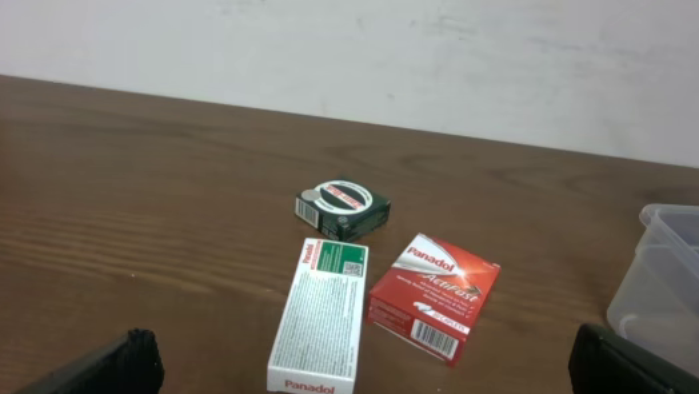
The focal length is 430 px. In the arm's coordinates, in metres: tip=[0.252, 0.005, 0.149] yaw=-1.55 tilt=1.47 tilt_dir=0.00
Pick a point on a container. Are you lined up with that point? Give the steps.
Container: pixel (682, 259)
Going straight down, the gripper lands: below the picture
Offset right in the picture ≈ 0.204 m
Offset up in the picture ≈ 0.133 m
Picture right, in the arm's axes = (cos(yaw), sin(yaw)) = (cos(-1.55), sin(-1.55)) = (0.021, -1.000)
Picture up, in the arm's axes = (-sin(yaw), cos(yaw)) = (1.000, 0.021)
Move = offset right * picture right + offset up * picture up = 0.204 * (0.021, -1.000) + 0.133 * (1.000, 0.021) = (0.137, -0.201) m
New position = tip + move = (0.252, 0.005) + (0.137, -0.201) = (0.389, -0.196) m
Length of the move = sqrt(0.137^2 + (-0.201)^2) = 0.243 m
Lined up (within 0.02 m)? 0.243 >= 0.02, so no
